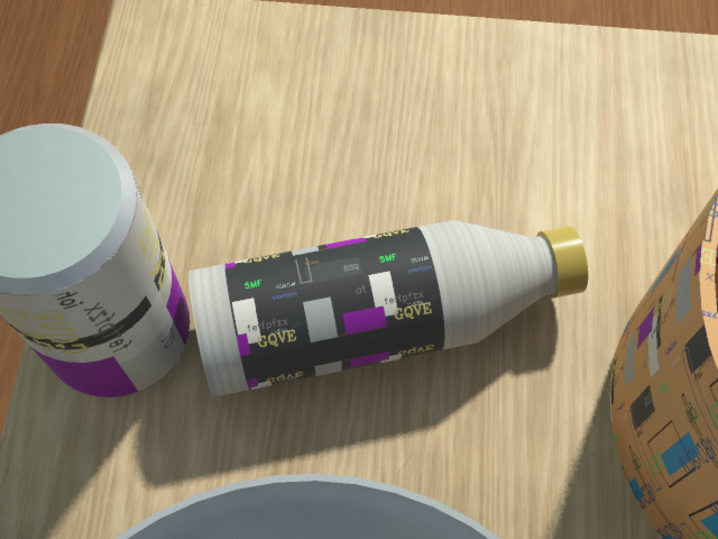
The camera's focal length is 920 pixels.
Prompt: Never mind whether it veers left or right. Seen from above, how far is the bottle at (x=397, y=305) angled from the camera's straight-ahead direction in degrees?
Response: 77°

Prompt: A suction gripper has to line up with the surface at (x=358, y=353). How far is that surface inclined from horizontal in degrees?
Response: 72°

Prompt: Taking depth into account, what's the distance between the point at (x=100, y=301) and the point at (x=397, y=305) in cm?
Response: 12 cm

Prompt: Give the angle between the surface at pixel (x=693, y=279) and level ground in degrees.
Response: 90°

